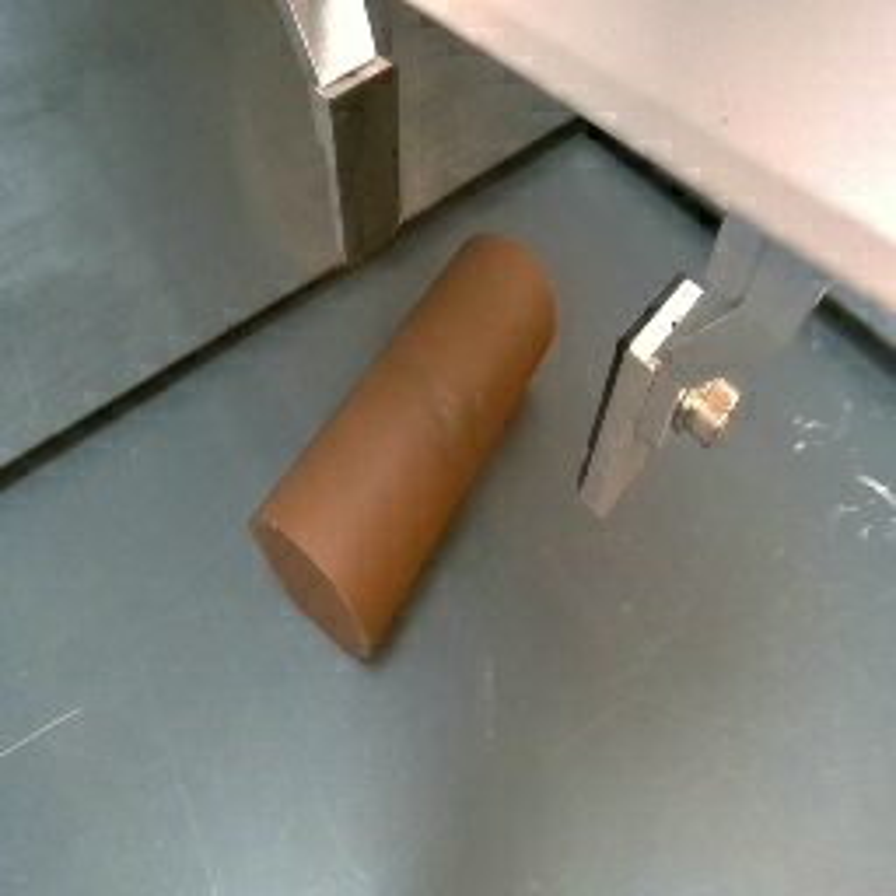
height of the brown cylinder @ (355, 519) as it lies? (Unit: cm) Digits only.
3.9
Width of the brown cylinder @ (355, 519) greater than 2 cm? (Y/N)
Y.
